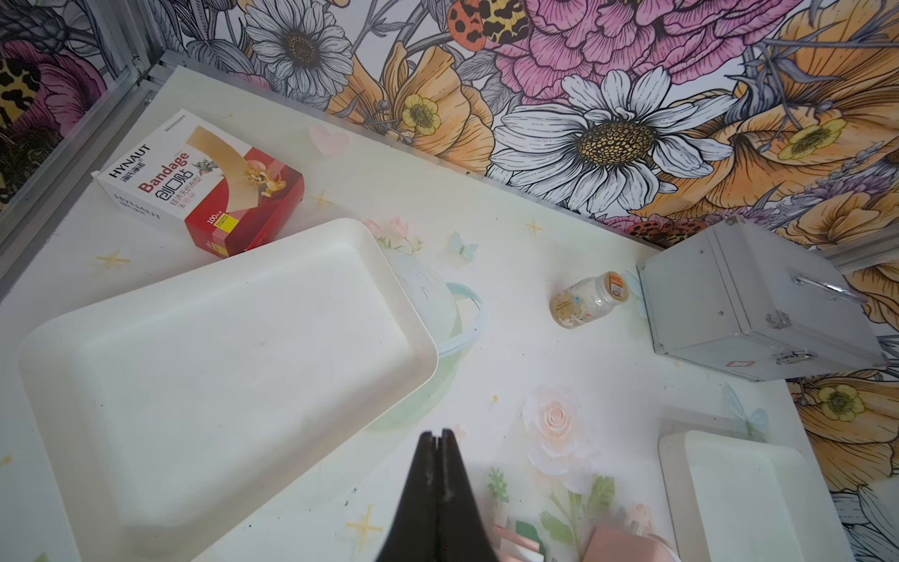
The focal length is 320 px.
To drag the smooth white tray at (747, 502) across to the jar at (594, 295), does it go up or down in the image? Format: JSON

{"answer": "up"}

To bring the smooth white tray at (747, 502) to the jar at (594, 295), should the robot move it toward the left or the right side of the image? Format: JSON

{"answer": "left"}

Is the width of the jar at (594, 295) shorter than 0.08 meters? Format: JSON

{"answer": true}

